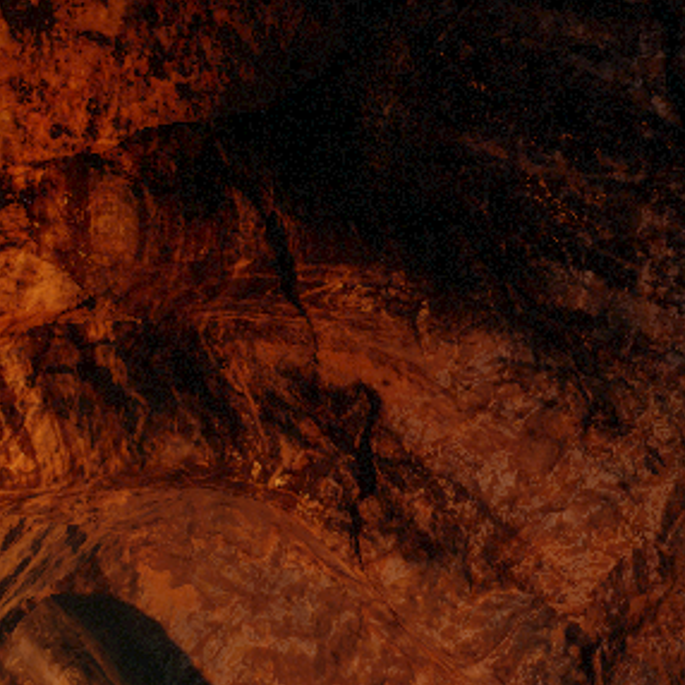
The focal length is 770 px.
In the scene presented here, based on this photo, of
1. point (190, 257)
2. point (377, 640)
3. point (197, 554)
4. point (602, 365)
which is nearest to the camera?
point (190, 257)

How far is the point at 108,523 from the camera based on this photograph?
14.1 feet

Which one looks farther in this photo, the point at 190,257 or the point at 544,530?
the point at 544,530

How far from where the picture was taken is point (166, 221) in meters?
2.79

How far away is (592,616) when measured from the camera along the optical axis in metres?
3.57

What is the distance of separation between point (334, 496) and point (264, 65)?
197 cm

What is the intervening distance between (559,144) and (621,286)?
695 millimetres

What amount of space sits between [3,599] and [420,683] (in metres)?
2.08

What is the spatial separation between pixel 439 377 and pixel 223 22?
6.01ft

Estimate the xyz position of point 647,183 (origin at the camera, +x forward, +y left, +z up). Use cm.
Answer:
(332, -136, 72)

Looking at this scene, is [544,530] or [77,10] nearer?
[77,10]

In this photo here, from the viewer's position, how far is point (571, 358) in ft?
11.3

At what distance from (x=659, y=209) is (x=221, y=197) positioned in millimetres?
1917

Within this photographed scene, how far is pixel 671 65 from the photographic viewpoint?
3114mm

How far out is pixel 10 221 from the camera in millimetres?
2477

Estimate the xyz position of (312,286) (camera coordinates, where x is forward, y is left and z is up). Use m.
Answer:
(3.34, 0.13, 0.27)

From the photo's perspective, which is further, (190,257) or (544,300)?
(544,300)

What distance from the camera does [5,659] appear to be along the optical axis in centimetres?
437

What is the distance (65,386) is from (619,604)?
8.05 ft

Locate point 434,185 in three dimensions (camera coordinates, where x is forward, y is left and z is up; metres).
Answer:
(3.50, -0.43, 0.75)

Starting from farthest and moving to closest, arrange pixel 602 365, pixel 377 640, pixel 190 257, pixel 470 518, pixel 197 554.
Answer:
pixel 197 554 → pixel 377 640 → pixel 470 518 → pixel 602 365 → pixel 190 257

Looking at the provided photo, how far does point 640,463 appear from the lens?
11.0ft

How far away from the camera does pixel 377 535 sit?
12.1 feet
